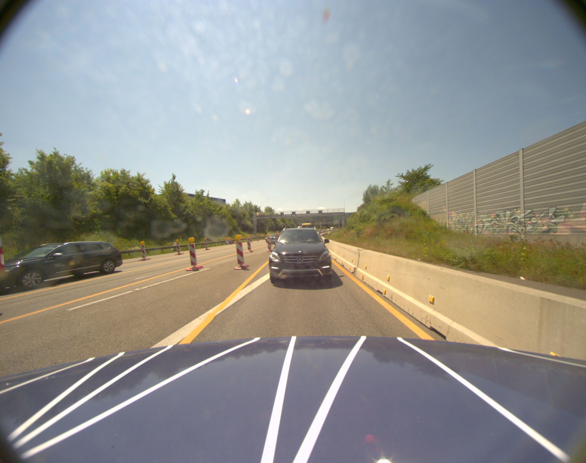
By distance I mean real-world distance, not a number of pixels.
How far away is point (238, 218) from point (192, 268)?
51379mm

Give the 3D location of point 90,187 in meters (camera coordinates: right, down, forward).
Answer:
(-28.74, -6.46, 28.99)

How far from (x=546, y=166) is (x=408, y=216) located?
1291 centimetres

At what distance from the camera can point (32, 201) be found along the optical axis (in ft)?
60.5

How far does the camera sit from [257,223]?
239ft

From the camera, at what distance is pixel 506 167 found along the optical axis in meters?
13.2

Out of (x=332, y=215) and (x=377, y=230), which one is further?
(x=332, y=215)

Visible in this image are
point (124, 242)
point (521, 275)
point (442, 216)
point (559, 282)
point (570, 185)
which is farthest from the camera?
point (124, 242)

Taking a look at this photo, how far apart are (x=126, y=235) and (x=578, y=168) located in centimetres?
3782

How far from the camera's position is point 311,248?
688 cm

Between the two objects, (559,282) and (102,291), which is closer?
(559,282)

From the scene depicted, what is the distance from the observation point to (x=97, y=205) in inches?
1042

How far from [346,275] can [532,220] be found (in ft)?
40.0

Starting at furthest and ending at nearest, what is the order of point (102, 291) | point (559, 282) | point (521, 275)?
1. point (102, 291)
2. point (521, 275)
3. point (559, 282)

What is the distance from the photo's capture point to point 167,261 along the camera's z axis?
15.7m

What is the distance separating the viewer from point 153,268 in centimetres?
1225

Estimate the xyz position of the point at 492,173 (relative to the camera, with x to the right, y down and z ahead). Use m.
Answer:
(13.77, -4.16, 14.26)

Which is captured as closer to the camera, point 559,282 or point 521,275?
point 559,282

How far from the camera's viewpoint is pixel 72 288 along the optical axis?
25.9 ft

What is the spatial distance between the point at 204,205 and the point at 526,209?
144 ft

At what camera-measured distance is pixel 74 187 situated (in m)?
23.2

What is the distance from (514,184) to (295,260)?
1538 centimetres

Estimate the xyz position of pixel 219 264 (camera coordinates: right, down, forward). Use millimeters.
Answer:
(-4409, 1814, 12118)
